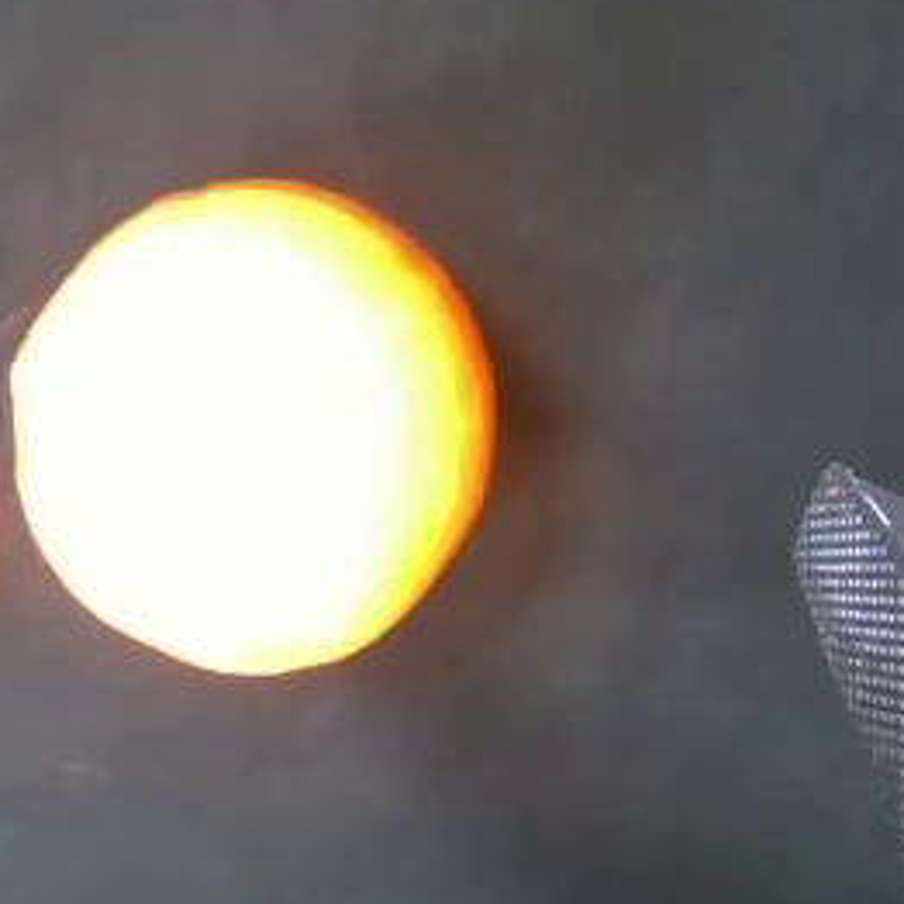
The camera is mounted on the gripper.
| the orange real width (cm) | 6.9 |
